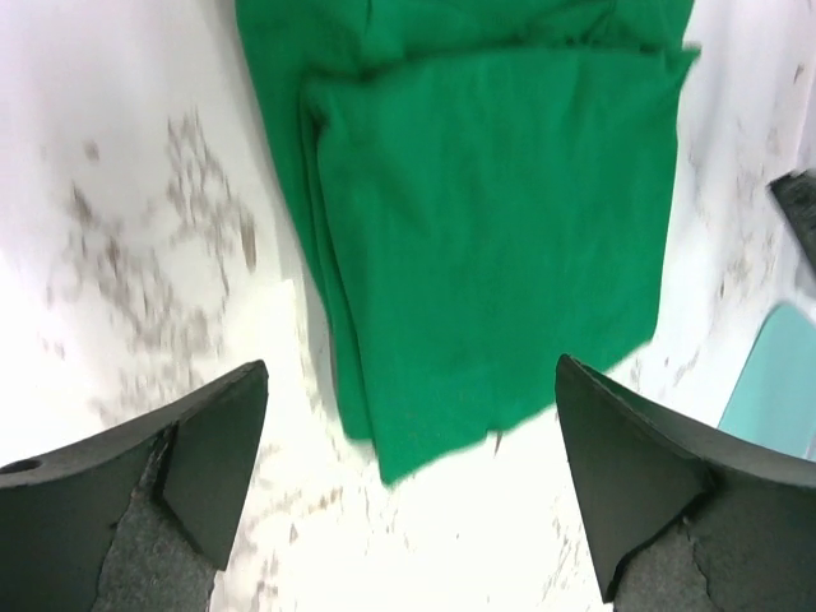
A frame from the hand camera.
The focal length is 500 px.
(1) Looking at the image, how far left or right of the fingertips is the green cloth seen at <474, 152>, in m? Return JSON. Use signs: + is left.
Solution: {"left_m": -0.027}
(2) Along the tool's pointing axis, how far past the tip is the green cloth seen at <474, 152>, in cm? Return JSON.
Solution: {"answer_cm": 10.3}
